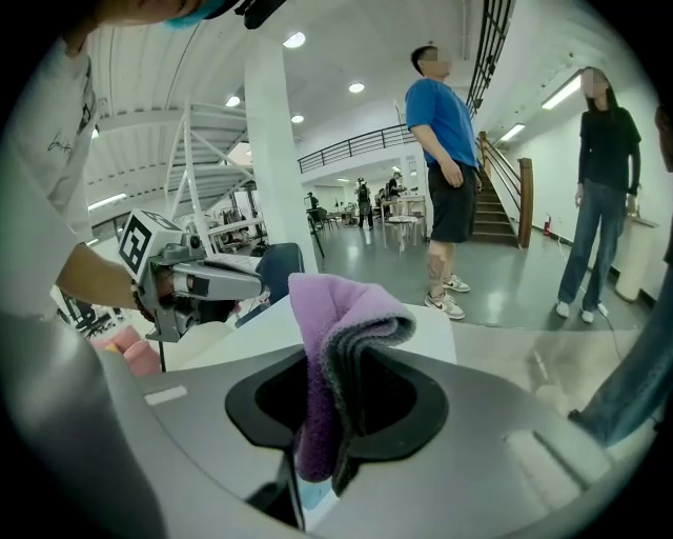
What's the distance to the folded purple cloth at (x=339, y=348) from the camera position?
Roughly 3.3 inches.
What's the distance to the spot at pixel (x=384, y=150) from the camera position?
Roughly 187.0 inches.
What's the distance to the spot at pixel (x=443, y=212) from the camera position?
Roughly 28.3 inches.
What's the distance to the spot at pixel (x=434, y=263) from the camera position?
Roughly 33.5 inches.
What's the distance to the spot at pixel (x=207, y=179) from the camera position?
Roughly 36.7 inches.
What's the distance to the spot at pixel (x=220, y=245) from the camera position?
Roughly 183.4 inches.
